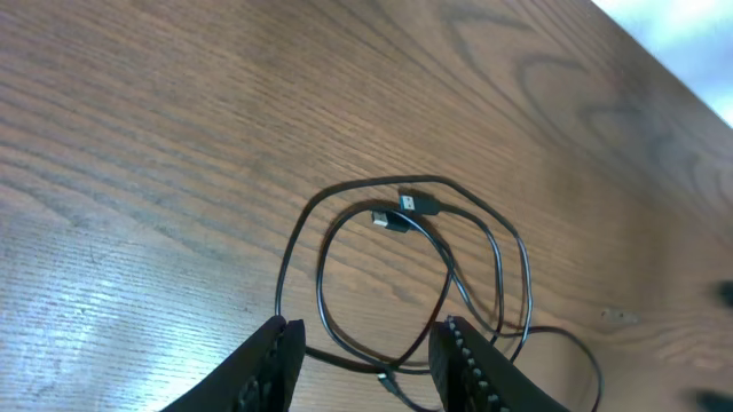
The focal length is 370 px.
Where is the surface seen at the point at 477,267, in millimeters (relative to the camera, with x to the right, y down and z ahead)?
(108, 61, 373)

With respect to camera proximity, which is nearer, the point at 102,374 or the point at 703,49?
the point at 102,374

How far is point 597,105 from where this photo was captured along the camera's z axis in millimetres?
413

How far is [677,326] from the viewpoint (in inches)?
21.70

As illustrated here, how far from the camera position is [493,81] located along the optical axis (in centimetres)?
34.9

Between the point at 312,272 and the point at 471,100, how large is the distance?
0.210 meters

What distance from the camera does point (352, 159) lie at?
0.302 metres

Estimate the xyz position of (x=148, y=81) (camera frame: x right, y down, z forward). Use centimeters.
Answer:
(-14.2, -8.0, 23.7)

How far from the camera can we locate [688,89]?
0.479 m

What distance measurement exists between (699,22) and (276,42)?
1.355 feet

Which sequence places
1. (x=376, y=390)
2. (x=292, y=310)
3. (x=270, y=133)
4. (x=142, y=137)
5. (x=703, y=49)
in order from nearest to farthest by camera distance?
(x=142, y=137) → (x=270, y=133) → (x=292, y=310) → (x=376, y=390) → (x=703, y=49)

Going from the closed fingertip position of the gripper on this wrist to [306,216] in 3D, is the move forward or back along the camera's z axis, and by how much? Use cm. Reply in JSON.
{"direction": "forward", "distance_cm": 19.6}

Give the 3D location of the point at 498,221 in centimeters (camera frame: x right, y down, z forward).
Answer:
(13.1, 1.5, 37.6)

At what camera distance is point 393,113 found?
1.022ft

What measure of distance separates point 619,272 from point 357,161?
0.389 meters

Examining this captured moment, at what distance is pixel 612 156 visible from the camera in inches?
17.11

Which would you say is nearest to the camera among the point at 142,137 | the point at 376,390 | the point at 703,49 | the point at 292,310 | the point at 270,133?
the point at 142,137

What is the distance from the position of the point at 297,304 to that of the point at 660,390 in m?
0.595

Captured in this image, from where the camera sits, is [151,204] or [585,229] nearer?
[151,204]

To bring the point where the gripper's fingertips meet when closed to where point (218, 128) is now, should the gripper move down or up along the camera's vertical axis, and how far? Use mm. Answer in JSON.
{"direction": "up", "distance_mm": 88}

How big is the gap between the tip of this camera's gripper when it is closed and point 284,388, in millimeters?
23

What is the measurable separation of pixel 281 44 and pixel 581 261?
0.402 metres

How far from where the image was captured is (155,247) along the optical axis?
252mm

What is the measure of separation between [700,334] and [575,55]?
1.683 ft

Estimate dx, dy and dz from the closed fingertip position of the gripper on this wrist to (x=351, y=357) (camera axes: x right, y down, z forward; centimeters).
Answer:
(-1.5, 10.0, 23.3)

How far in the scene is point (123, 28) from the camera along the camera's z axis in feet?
0.748

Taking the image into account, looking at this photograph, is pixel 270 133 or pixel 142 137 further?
pixel 270 133
